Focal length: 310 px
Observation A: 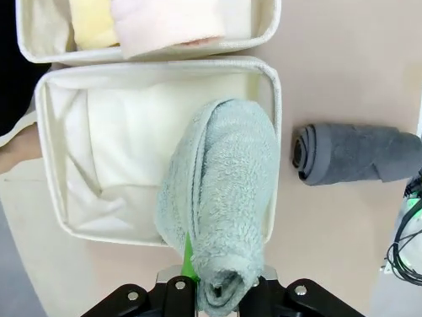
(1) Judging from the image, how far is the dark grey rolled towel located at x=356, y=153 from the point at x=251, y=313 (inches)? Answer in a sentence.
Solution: It's about 13.4 inches.
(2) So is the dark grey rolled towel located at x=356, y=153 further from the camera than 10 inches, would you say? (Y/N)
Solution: Y
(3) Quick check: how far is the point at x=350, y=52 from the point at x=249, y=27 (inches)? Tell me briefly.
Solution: Somewhere around 6.1 inches.
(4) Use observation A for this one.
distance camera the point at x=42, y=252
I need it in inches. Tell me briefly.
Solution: Approximately 63.9 inches.
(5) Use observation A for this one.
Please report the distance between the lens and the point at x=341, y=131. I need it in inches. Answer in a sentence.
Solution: It's about 15.3 inches away.
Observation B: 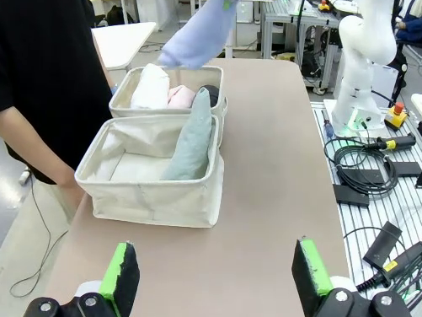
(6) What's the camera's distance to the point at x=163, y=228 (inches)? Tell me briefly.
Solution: Roughly 24.5 inches.
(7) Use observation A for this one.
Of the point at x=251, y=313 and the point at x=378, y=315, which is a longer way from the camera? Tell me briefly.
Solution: The point at x=378, y=315, by depth.
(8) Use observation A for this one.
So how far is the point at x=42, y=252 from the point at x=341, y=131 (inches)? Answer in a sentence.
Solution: It's about 72.4 inches.
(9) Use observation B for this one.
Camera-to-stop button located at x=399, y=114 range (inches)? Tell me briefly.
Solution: About 40.4 inches.
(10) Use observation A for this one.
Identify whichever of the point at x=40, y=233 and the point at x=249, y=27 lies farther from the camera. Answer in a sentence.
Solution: It's the point at x=40, y=233.
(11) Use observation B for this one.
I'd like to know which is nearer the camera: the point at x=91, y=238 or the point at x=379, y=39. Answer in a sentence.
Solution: It looks like the point at x=91, y=238 is nearer.
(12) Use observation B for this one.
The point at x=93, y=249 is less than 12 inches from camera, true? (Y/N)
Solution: N
